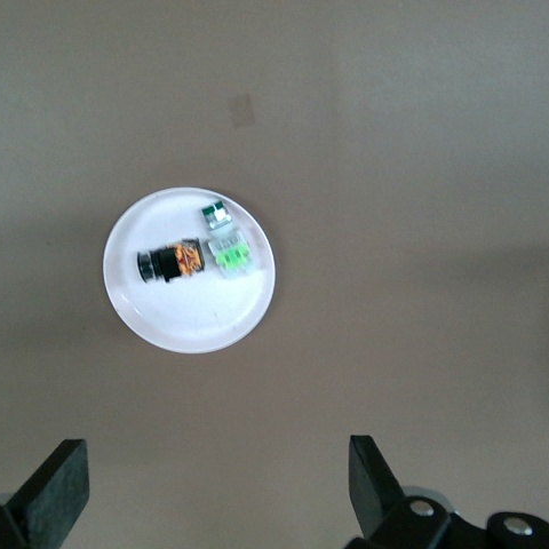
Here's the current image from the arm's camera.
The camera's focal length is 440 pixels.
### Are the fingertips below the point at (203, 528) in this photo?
No.

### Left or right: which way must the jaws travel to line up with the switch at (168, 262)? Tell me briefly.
From what I can see, left.

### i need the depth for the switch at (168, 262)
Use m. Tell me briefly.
That's 0.463 metres.

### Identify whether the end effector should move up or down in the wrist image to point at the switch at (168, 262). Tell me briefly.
Up, in the camera frame.

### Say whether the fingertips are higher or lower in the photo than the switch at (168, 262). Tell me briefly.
In the photo, the fingertips appear lower than the switch at (168, 262).

